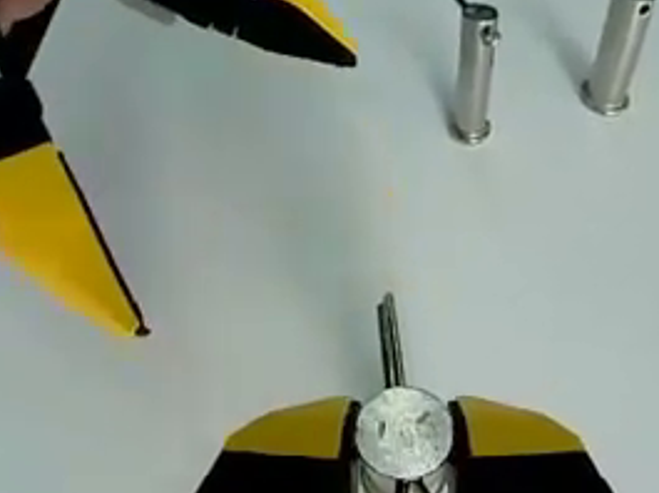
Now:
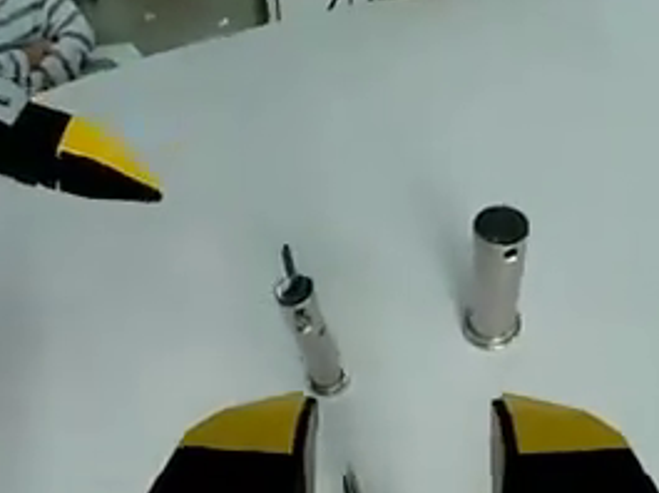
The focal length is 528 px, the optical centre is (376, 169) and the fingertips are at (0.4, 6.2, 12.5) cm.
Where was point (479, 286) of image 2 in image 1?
[604, 52]
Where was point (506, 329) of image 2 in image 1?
[617, 100]
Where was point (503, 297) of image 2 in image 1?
[626, 60]
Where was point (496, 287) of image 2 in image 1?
[622, 48]
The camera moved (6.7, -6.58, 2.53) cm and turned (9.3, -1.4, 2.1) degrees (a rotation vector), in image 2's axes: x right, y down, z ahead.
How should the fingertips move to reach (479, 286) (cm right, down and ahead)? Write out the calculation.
Same point in image 1: (604, 52)
Lens distortion: too large to triangulate
Estimated depth ~ 19.1 cm
Right of the camera ~ 3.9 cm
Down from the camera ~ 4.4 cm
From the fingertips = (right, down, depth) - fingertips = (3.9, 4.4, 19.1) - (0.4, 6.2, 12.5) = (3.5, -1.8, 6.6) cm
Between the fingers? no
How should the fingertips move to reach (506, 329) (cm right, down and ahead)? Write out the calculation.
Same point in image 1: (617, 100)
Lens distortion: too large to triangulate
Estimated depth ~ 20.5 cm
Right of the camera ~ 5.3 cm
Down from the camera ~ 6.6 cm
From the fingertips = (right, down, depth) - fingertips = (5.3, 6.6, 20.5) - (0.4, 6.2, 12.5) = (4.9, 0.4, 8.0) cm
Between the fingers? no
